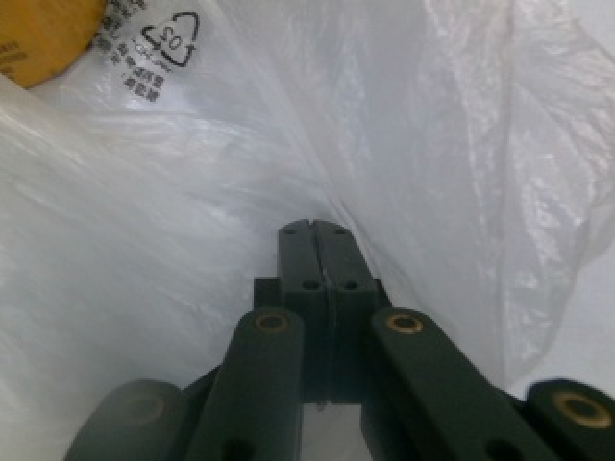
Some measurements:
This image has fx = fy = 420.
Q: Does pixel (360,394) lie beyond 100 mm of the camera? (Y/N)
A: N
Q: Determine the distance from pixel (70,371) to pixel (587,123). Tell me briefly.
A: approx 177 mm
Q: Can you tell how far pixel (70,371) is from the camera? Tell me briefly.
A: Somewhere near 107 mm.
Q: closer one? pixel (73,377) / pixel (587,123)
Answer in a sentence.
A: Pixel (73,377) is closer.
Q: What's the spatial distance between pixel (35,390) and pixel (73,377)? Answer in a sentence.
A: The distance is about 10 mm.
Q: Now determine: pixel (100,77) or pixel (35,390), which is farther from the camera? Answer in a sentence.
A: My answer is pixel (100,77).
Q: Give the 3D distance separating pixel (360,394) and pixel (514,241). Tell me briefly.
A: Estimated: 81 mm.
